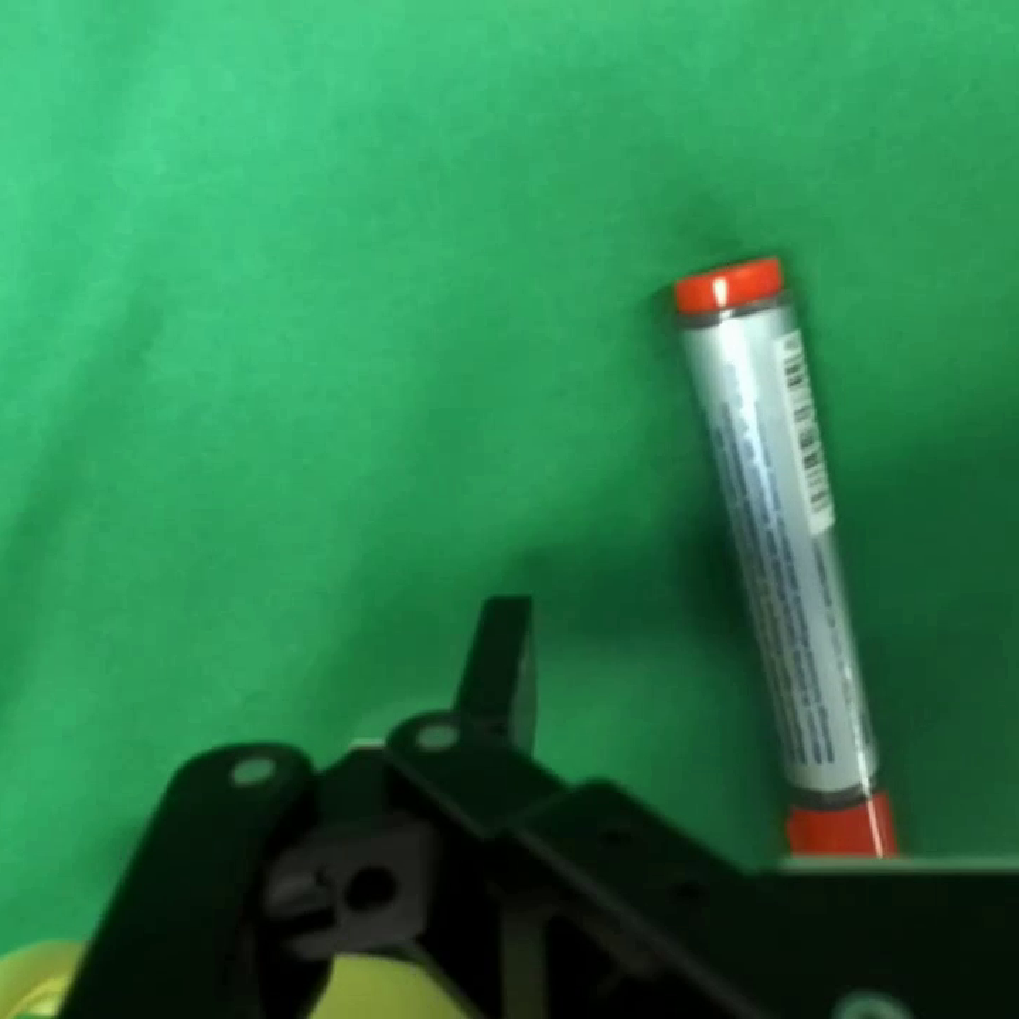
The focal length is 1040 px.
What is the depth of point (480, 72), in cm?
15.8
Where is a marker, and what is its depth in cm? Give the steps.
Pixel: (783, 551)
Edge pixels: (741, 575), (836, 555)
Size in the image = √((836 - 741)² + (575 - 555)²) = 97 px
Actual size ≈ 1.6 cm
Distance = focal length · actual size / size in the image = 1040 · 1.6 / 97 = 17.2 cm
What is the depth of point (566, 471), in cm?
17.4
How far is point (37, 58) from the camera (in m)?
0.152
